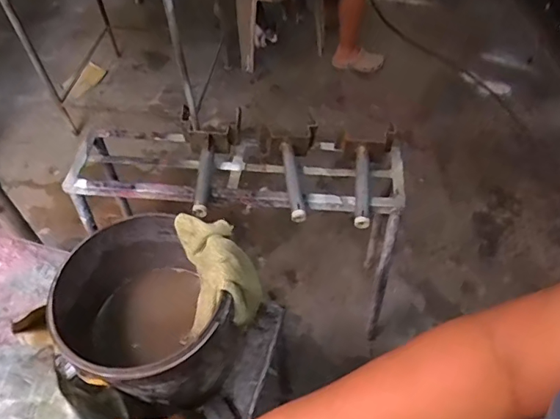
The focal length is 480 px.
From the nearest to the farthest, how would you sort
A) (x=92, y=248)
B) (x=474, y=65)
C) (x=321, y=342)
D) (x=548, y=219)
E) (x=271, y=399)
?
(x=92, y=248) → (x=271, y=399) → (x=321, y=342) → (x=548, y=219) → (x=474, y=65)

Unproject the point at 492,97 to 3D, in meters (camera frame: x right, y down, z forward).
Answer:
(0.947, -0.501, 2.156)

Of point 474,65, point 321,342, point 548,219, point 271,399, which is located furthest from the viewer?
point 474,65

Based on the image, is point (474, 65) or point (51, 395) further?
point (474, 65)

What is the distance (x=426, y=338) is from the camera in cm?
39.9

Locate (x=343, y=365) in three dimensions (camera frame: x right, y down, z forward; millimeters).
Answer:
(189, 464, 1435)

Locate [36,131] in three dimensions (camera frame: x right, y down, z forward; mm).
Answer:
(-1111, -356, 2206)

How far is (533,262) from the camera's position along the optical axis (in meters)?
1.680

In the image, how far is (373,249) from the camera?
159.1 centimetres

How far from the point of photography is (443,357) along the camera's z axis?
15.23 inches

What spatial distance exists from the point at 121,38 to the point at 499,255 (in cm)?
200.0

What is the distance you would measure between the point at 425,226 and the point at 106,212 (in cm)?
120.7

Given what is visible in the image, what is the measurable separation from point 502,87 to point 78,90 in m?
1.957

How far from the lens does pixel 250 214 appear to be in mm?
1757

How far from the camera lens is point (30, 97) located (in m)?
2.204

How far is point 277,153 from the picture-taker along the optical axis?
1206mm

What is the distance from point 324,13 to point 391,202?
153.6cm

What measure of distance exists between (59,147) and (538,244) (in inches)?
76.65

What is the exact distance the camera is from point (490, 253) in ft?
5.658

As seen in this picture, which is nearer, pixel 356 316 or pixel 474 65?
pixel 356 316

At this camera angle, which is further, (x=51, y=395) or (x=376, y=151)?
(x=376, y=151)

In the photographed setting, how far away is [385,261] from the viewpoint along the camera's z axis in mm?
1238

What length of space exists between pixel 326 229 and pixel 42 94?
4.754ft
